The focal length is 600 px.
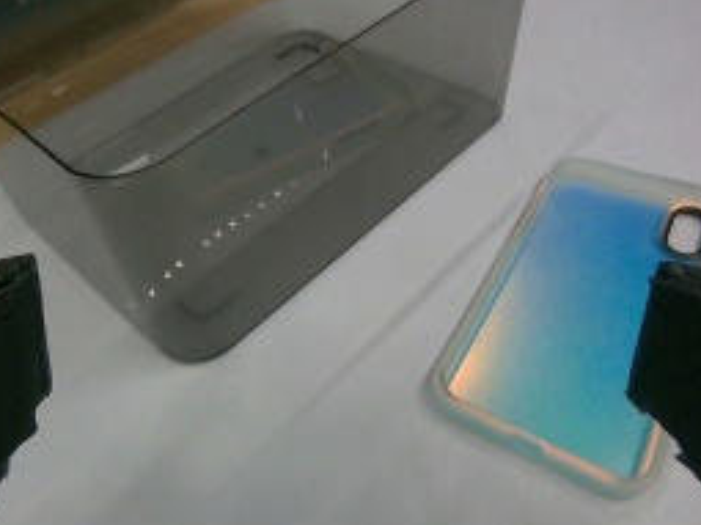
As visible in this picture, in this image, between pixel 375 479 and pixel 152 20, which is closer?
pixel 375 479

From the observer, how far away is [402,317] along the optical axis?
24.6cm

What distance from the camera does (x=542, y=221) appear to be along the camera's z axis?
27.7 cm

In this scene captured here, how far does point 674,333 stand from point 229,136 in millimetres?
131

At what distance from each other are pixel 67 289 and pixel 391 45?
0.177 metres

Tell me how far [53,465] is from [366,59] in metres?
0.185

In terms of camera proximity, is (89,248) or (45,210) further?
(45,210)

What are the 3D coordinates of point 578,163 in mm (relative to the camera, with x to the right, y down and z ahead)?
(108, -48, 300)

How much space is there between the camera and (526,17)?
0.400 m

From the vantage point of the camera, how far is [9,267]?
0.077 m

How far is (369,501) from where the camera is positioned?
19.7cm

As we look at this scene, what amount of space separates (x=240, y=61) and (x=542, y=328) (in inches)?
10.24

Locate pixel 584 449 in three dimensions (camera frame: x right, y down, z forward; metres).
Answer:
(0.076, 0.062, 0.206)

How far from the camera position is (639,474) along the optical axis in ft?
0.659

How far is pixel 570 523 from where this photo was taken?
19.2 centimetres

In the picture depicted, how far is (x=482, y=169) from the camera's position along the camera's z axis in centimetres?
30.3

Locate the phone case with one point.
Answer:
[584,342]
